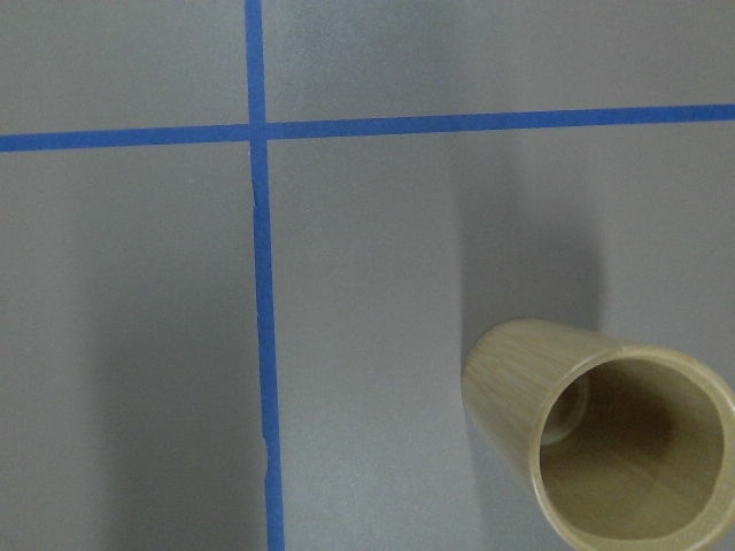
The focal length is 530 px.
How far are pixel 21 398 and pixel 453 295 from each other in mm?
265

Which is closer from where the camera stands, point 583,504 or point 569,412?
point 583,504

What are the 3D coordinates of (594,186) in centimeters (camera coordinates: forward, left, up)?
(32.5, -13.8, 5.3)

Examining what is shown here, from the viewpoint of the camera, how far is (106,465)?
31.6cm

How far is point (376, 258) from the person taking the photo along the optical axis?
0.321 meters

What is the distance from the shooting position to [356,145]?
0.321 m

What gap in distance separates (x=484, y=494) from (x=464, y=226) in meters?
0.163

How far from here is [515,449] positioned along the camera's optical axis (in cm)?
21.0

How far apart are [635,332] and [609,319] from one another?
0.018 m

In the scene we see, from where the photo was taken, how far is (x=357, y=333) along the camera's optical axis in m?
0.320

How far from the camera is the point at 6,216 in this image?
12.40 inches

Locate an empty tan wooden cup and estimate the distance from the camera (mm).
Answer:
(516, 385), 224 mm

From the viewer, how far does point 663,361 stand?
0.196 meters

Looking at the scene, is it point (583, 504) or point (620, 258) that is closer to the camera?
point (583, 504)

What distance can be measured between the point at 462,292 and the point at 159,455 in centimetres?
20.6

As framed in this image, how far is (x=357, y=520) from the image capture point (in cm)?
32.0

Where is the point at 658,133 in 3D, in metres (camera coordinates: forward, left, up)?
(0.326, -0.178, 0.086)

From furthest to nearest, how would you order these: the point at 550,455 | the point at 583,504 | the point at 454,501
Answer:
the point at 454,501 > the point at 550,455 > the point at 583,504
